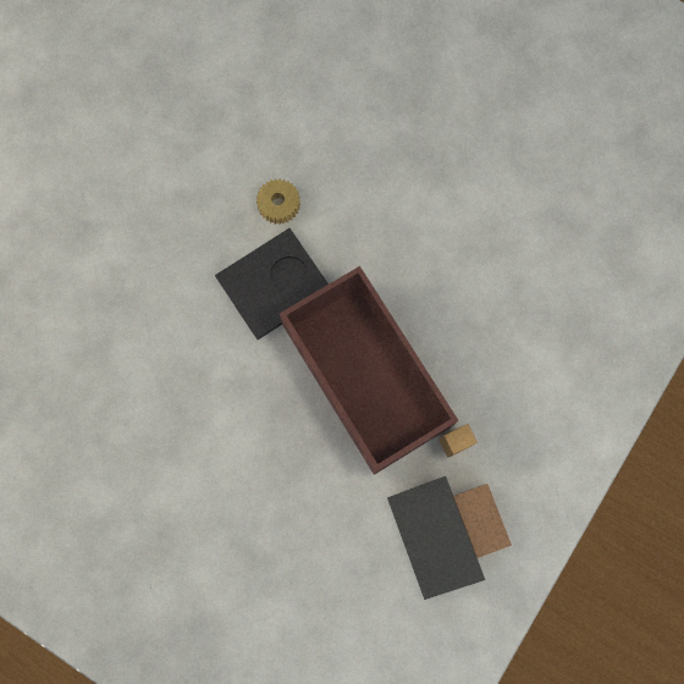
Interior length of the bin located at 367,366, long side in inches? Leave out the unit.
7

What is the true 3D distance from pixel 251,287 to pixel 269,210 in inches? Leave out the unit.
4

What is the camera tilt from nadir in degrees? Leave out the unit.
11

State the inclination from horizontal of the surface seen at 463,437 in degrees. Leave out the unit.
0

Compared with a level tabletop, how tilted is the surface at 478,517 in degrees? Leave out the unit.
0

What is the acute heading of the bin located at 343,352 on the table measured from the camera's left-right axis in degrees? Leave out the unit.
59

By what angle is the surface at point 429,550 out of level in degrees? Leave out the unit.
22

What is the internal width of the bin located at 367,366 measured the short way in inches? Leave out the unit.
4

